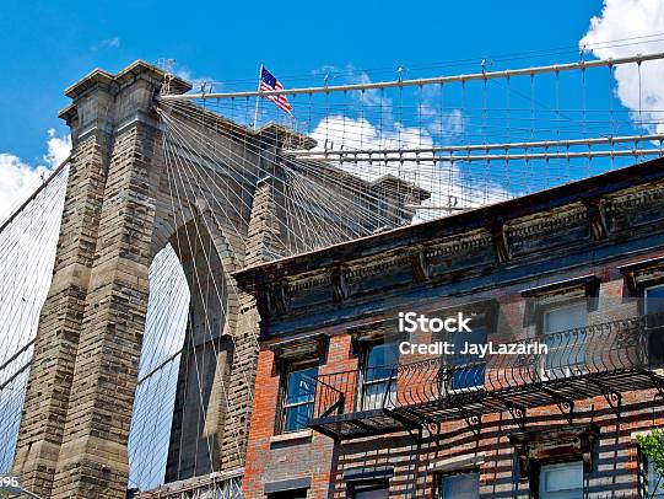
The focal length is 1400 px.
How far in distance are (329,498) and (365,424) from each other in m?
1.78

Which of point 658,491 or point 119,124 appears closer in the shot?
point 658,491

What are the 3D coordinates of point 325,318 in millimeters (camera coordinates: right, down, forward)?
(-134, 1515, 30563)

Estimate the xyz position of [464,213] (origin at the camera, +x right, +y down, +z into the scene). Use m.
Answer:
(2.63, -0.72, 27.83)

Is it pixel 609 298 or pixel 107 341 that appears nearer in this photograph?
pixel 609 298

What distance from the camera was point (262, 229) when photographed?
1934 inches

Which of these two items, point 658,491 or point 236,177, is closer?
point 658,491

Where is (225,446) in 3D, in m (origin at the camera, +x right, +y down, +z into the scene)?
(-3.46, 6.38, 45.31)

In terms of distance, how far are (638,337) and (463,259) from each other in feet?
16.2

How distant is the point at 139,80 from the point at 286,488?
876 inches

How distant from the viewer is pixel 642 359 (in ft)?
79.9

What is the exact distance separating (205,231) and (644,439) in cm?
3095

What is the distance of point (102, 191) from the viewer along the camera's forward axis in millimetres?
47636

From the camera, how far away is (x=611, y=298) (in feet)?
83.8

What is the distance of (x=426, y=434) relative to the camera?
27.1 metres

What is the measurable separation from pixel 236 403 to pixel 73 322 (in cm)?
592

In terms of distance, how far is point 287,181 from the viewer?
49954 millimetres

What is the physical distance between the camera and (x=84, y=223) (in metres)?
46.8

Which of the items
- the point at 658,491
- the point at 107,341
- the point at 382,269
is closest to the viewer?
the point at 658,491

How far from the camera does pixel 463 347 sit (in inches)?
1089

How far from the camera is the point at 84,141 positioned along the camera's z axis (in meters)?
48.7

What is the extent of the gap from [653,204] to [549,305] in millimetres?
2853

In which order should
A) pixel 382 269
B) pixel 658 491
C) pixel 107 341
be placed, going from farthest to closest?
pixel 107 341, pixel 382 269, pixel 658 491
